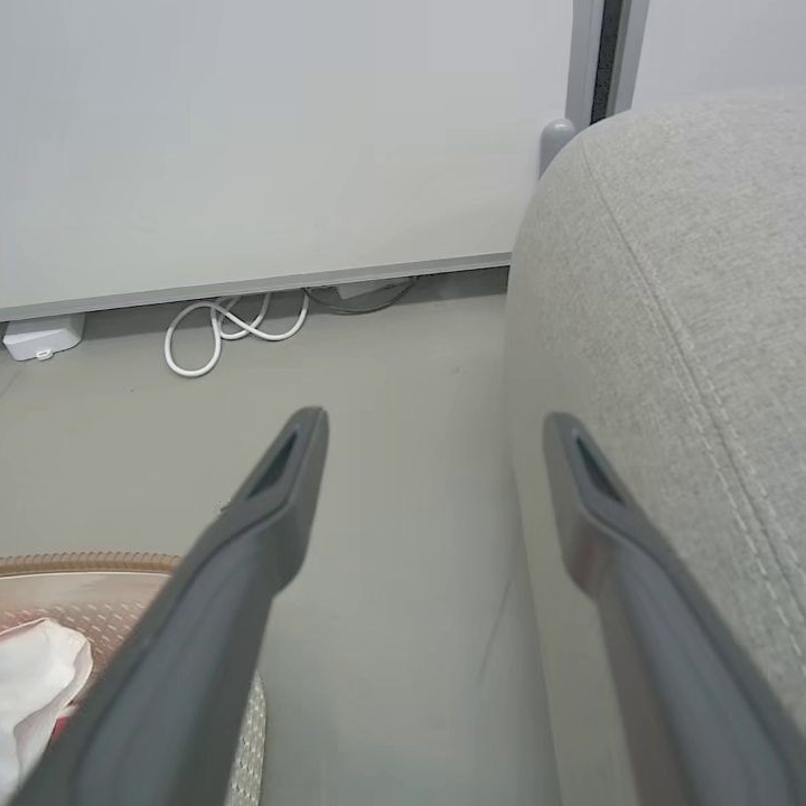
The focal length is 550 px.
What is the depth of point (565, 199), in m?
0.31
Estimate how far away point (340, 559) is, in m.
0.51
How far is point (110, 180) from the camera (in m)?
0.60
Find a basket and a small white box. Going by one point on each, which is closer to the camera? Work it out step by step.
Basket: pixel (9, 563), depth ≈ 34.9 cm
Small white box: pixel (43, 336), depth ≈ 74.0 cm
Compare the depths: 34.9 < 74.0
Answer: basket
